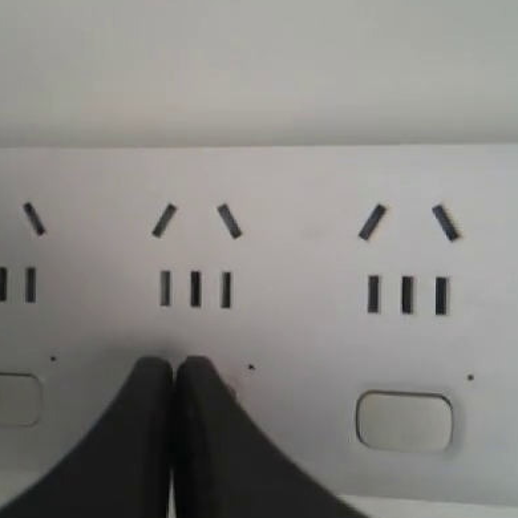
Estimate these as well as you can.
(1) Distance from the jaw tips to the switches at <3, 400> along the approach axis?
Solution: about 2.3 centimeters
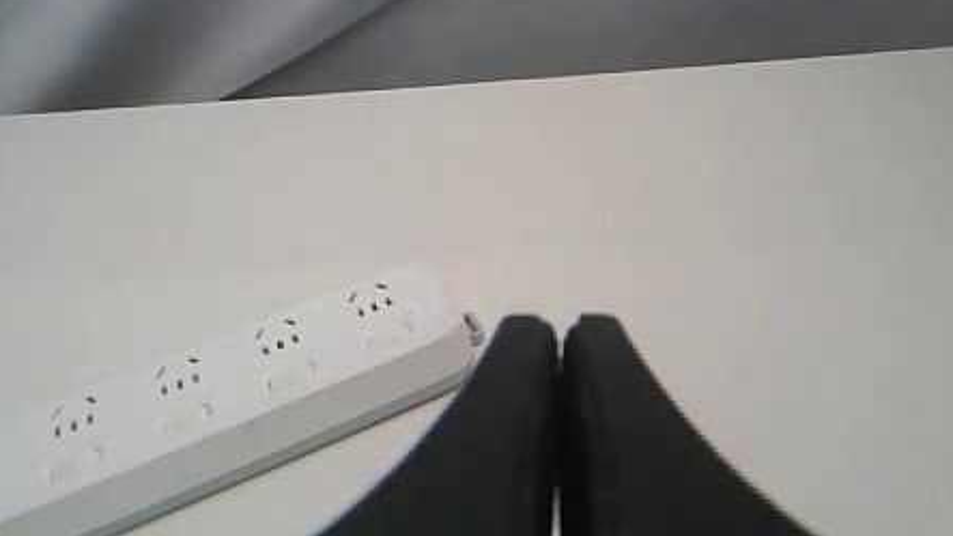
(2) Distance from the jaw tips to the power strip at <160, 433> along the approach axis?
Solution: about 25.7 centimeters
